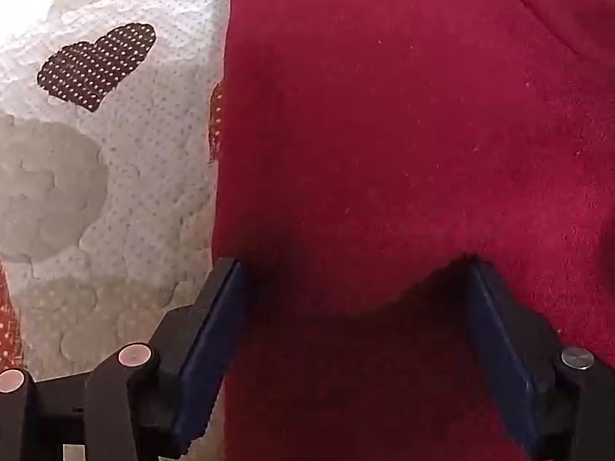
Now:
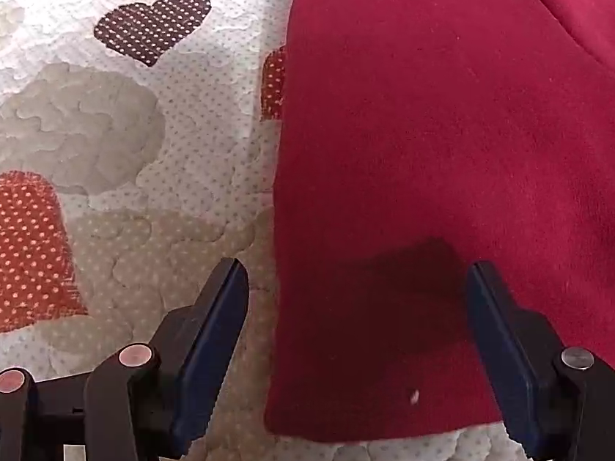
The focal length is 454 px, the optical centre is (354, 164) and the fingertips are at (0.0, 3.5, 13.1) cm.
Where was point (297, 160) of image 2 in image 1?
[243, 197]
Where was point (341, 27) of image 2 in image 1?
[284, 43]
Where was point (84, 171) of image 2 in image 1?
[28, 236]
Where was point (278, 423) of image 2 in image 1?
out of view
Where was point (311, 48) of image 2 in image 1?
[250, 70]
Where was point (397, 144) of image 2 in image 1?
[356, 165]
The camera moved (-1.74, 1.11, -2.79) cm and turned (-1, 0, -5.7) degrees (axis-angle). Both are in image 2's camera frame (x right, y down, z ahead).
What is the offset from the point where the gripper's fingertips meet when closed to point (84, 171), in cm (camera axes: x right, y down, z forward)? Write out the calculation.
Match in image 1: (28, 236)
Lens distortion: too large to triangulate
Estimated depth: about 18.8 cm
Right of the camera: about -12.8 cm
Down from the camera: about 0.3 cm
From the fingertips = (right, down, depth) - fingertips = (-12.8, 0.3, 18.8) - (0.0, 3.5, 13.1) = (-12.8, -3.2, 5.7) cm
Would closing now pinch that exact spot? no
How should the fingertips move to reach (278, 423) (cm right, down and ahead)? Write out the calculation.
Match in image 1: out of view, so can't triangulate
Estimated depth: about 12.6 cm
Right of the camera: about -2.4 cm
Down from the camera: about 8.3 cm
From the fingertips = (right, down, depth) - fingertips = (-2.4, 8.3, 12.6) - (0.0, 3.5, 13.1) = (-2.4, 4.8, -0.5) cm
Would closing now pinch that exact spot? no
